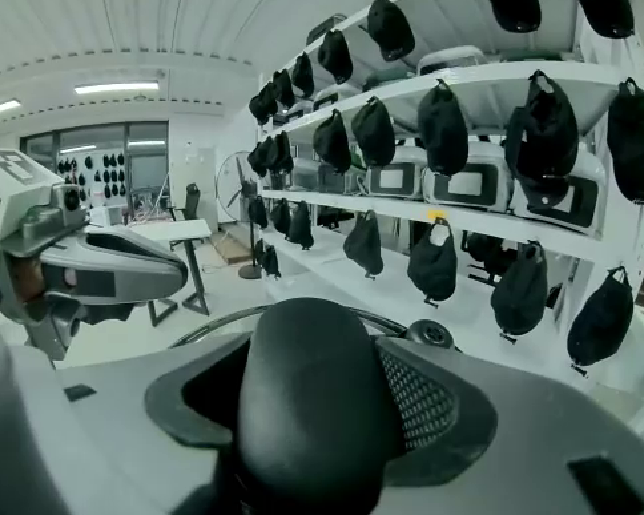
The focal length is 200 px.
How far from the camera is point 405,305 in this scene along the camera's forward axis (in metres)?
0.79

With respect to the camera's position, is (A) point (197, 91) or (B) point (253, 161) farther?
(A) point (197, 91)

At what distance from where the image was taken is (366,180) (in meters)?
0.97

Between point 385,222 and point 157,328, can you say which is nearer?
point 157,328

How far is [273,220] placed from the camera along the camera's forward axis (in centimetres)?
120.6

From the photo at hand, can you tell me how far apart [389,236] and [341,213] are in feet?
4.27

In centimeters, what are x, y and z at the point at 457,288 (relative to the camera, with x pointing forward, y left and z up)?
(90.0, -67.3, -16.3)

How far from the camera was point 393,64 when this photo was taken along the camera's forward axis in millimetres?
841

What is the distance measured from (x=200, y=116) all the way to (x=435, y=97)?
15.574 ft

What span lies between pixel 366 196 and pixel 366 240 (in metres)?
0.40

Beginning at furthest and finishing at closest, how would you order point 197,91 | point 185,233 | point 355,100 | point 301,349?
point 197,91 > point 185,233 > point 355,100 > point 301,349

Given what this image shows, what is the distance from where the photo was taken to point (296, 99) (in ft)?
3.36

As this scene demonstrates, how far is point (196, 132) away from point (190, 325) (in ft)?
12.96

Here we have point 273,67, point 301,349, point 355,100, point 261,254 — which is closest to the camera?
point 301,349

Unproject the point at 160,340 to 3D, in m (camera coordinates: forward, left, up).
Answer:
(1.205, 1.193, -0.643)

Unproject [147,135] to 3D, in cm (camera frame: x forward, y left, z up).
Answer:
(286.4, 364.6, 247.2)

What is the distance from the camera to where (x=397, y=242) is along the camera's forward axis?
127.81 inches

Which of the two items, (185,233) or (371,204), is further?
(185,233)

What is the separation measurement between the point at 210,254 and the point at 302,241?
2.44 metres

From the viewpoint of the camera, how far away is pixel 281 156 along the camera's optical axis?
1081 mm

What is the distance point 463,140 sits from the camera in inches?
16.14

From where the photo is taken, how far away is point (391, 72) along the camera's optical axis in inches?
27.65

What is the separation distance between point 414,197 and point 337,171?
1.164 ft
